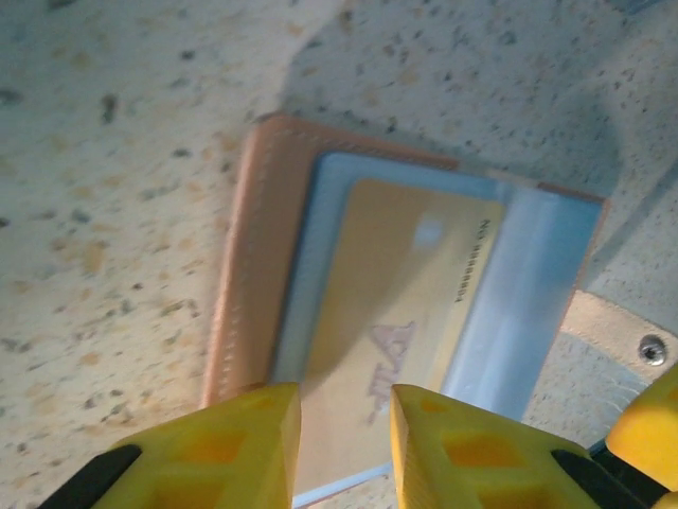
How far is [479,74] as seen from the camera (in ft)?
0.35

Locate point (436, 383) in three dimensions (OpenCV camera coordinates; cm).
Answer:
(3.1, 4.1, 12.9)

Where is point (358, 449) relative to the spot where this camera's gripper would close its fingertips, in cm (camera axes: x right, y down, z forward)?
(0.4, 2.2, 2.5)

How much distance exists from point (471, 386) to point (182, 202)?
0.388 ft

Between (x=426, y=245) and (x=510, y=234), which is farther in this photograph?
(x=510, y=234)

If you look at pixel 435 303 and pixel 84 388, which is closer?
pixel 84 388

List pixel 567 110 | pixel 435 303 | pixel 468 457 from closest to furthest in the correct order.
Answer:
1. pixel 468 457
2. pixel 435 303
3. pixel 567 110

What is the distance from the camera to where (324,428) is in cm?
10.7

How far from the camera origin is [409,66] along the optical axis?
3.68 inches

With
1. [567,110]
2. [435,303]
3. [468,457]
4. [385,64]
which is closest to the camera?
[468,457]

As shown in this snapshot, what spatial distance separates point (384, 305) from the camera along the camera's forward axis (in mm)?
102

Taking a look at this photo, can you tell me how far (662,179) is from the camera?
0.21 meters

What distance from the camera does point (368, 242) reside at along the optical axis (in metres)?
0.09

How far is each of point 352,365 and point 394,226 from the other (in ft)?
0.12

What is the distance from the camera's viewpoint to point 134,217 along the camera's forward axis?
0.234 feet

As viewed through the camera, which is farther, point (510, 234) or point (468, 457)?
point (510, 234)

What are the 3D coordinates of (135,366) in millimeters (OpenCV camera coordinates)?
(-40, 22, 81)

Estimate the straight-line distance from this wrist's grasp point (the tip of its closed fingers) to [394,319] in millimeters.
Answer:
25

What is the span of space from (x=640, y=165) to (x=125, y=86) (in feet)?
0.70

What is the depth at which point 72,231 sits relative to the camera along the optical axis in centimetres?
6.6

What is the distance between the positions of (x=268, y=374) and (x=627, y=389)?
35.4cm

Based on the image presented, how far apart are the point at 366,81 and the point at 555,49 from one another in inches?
2.85

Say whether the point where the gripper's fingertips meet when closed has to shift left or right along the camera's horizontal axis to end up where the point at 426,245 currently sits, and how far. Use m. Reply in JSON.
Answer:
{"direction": "right", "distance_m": 0.020}

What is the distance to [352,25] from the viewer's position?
82 millimetres

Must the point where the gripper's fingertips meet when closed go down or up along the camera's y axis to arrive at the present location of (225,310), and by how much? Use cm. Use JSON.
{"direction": "up", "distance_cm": 2.3}

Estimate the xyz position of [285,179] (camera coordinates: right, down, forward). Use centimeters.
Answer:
(-1.0, -1.4, 8.0)

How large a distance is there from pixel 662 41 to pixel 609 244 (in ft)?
0.29
